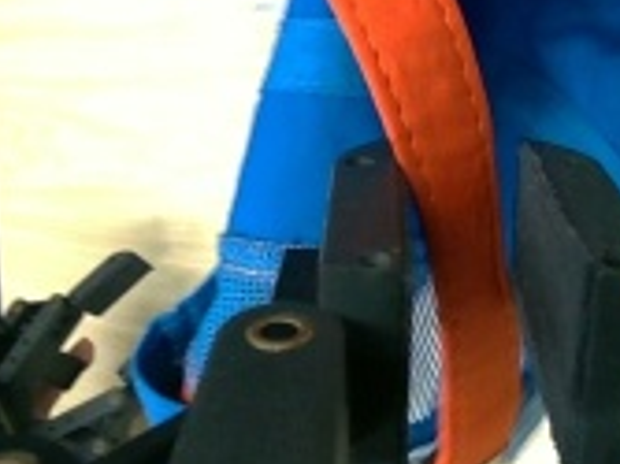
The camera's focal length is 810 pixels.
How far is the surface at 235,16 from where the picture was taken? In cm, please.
39.3 centimetres

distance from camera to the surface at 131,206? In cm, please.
47.8 centimetres

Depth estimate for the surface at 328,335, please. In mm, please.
72 millimetres

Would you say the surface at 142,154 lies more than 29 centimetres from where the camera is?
Yes

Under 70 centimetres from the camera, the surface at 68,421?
Yes

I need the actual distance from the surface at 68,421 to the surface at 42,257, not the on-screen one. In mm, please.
184 millimetres

